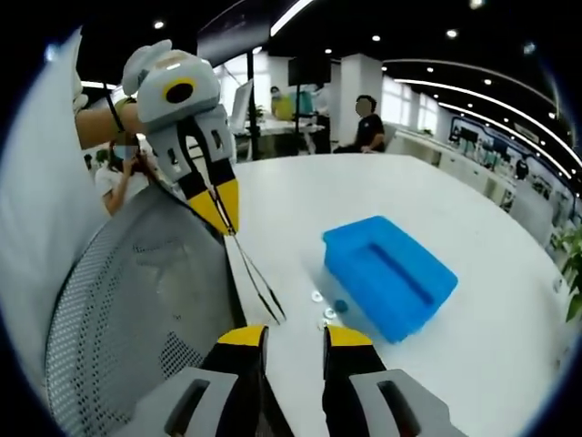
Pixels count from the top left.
> How far from the camera would you say the tweezers seen at <251, 275> is, in inches?
around 10.3 inches
> depth from camera for the container seen at <390, 274>
Use inches.
around 10.0 inches
> Between the washers seen at <329, 312> and the spot at <277, 139>, which is nearer the lens?
the washers seen at <329, 312>
> If I'm looking through this camera, how far away is the spot at <169, 296>, in inches?
around 6.9 inches
> How far away from the viewer does the spot at <136, 280> sit, in inches?
around 5.6 inches
